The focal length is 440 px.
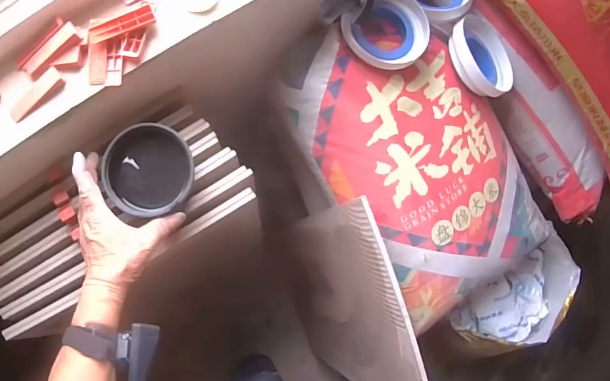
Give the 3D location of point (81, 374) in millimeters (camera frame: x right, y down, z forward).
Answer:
(-201, 184, 356)

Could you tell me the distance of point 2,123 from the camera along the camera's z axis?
0.396 meters

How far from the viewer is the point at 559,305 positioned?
0.800 m

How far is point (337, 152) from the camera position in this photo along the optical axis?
0.629 meters

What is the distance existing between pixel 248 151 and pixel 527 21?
590 mm

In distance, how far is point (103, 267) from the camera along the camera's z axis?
1.392 ft

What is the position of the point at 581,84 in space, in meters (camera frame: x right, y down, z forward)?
(0.424, -0.138, 0.549)

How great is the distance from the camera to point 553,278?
2.718ft

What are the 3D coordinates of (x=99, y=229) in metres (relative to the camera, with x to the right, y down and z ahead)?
(-0.216, 0.044, 0.431)

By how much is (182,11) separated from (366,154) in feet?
1.019

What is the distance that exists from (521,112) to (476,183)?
0.579 ft

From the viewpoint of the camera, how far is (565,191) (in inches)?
27.78

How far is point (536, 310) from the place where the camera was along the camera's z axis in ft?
2.681

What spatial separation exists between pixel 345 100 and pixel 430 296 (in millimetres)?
324

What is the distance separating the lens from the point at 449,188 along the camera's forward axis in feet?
2.029

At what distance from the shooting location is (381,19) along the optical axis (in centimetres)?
62.4
